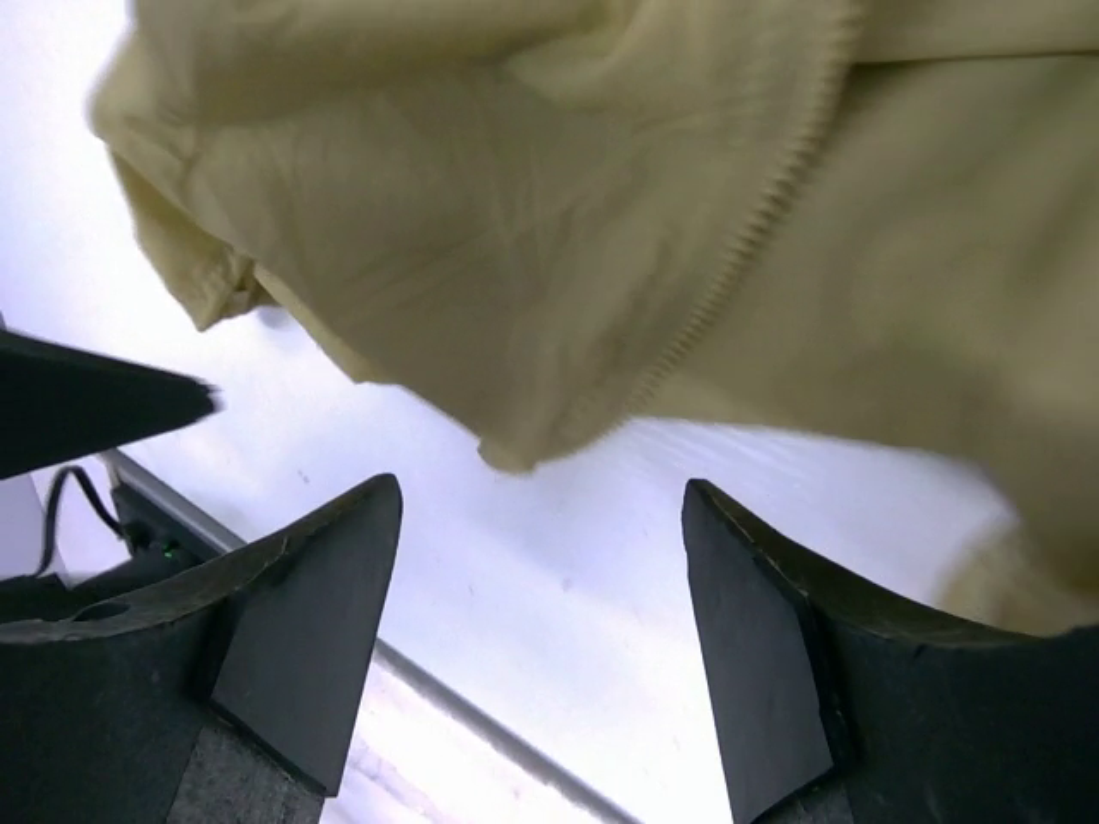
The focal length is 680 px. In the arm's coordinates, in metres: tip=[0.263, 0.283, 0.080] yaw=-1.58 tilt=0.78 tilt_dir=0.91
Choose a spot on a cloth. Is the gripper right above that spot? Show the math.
Cloth: pixel (562, 218)
Spot straight below the gripper: (660, 414)
Gap right in the picture ≈ -0.021 m
Gap up in the picture ≈ 0.053 m
Picture right, in the arm's axes = (cos(yaw), sin(yaw)) = (cos(-1.58), sin(-1.58)) = (-0.009, -1.000)
Picture up, in the arm's axes = (-sin(yaw), cos(yaw)) = (1.000, -0.009)
Move = gap right · picture right + gap up · picture up = -0.021 · (-0.009, -1.000) + 0.053 · (1.000, -0.009) = (0.053, 0.021) m
Goal = tip + move = (0.263, 0.283) + (0.053, 0.021) = (0.316, 0.304) m
Distance to move = √(0.053² + 0.021²) = 0.057 m
Lined up (within 0.02 m)? 0.057 ≥ 0.02, so no
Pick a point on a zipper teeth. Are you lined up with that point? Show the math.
Zipper teeth: pixel (799, 153)
Spot straight below the gripper: (660, 414)
Gap right in the picture ≈ 0.031 m
Gap up in the picture ≈ 0.070 m
Picture right, in the arm's axes = (cos(yaw), sin(yaw)) = (cos(-1.58), sin(-1.58)) = (-0.009, -1.000)
Picture up, in the arm's axes = (-sin(yaw), cos(yaw)) = (1.000, -0.009)
Move = gap right · picture right + gap up · picture up = 0.031 · (-0.009, -1.000) + 0.070 · (1.000, -0.009) = (0.070, -0.032) m
Goal = tip + move = (0.263, 0.283) + (0.070, -0.032) = (0.333, 0.251) m
Distance to move = √(0.070² + (-0.032)²) = 0.077 m
Lined up (within 0.02 m)? 0.077 ≥ 0.02, so no
